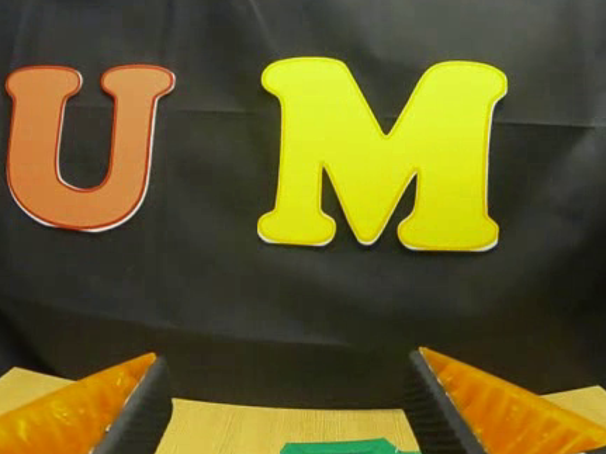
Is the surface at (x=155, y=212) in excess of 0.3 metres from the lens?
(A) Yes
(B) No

(A)

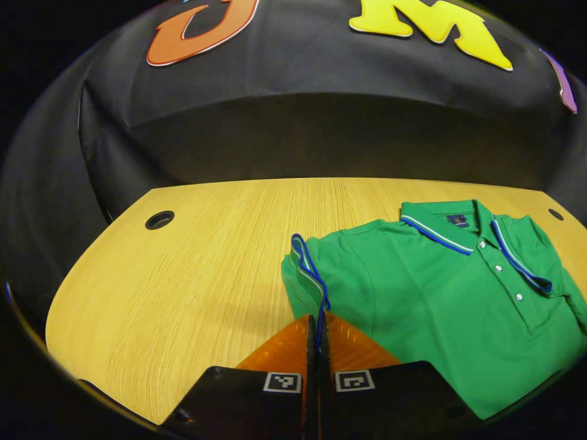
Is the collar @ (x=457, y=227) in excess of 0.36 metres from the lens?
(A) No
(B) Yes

(A)

